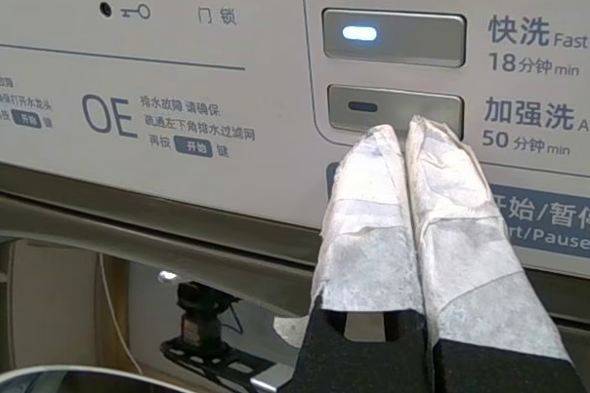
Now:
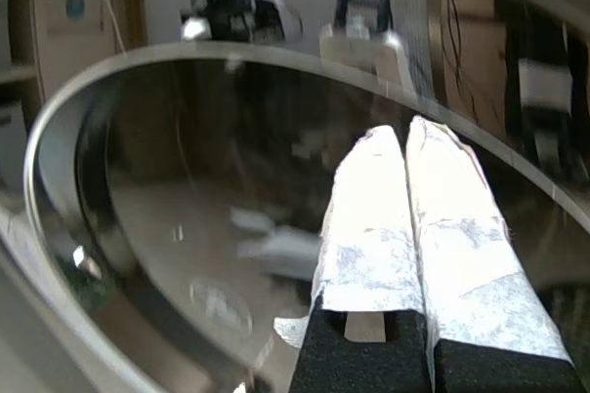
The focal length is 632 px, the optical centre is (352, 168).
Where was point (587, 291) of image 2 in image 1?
out of view
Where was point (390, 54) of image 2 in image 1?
out of view
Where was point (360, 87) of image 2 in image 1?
out of view
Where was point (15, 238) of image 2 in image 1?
out of view
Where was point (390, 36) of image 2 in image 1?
out of view
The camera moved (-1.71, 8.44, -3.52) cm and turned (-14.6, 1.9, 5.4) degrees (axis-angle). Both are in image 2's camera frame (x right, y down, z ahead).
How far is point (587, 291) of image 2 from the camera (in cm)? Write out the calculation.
Match in image 1: out of view, so can't triangulate
Estimated depth ≈ 30.2 cm
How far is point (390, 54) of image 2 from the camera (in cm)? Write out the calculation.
Match in image 1: out of view, so can't triangulate
Estimated depth ≈ 23.8 cm
